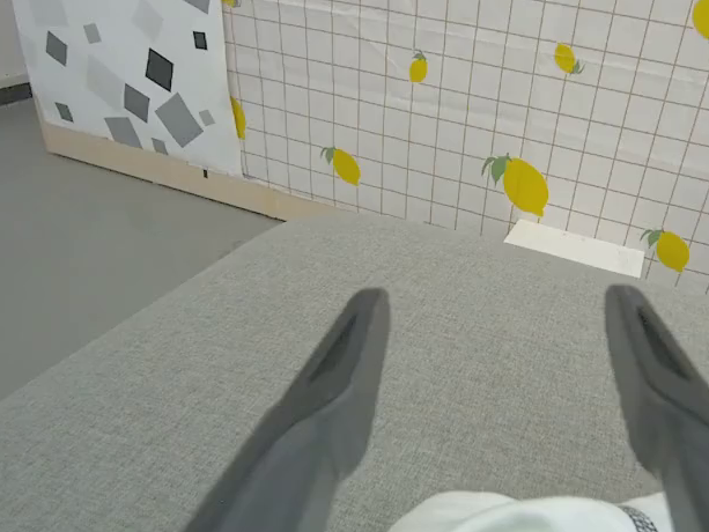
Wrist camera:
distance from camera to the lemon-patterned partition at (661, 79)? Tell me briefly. Roughly 0.74 metres from the viewpoint.
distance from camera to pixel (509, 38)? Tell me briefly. Roughly 0.82 metres from the viewpoint.
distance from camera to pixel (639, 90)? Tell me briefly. Roughly 0.76 metres from the viewpoint.
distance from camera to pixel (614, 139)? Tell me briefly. Roughly 0.81 metres from the viewpoint.
